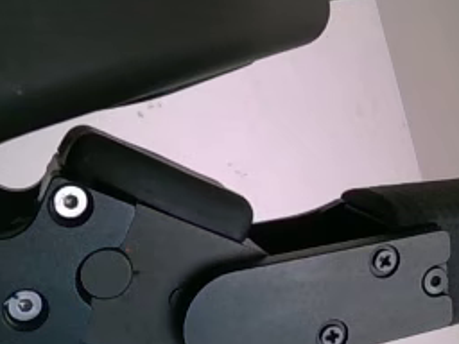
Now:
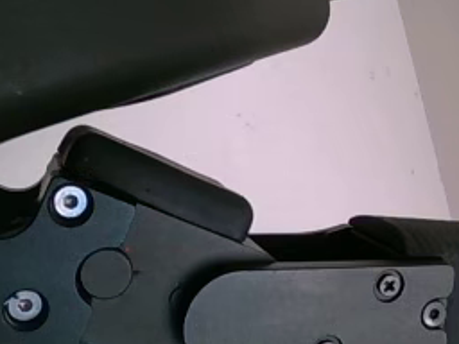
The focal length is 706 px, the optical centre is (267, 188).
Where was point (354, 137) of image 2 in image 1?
[341, 171]
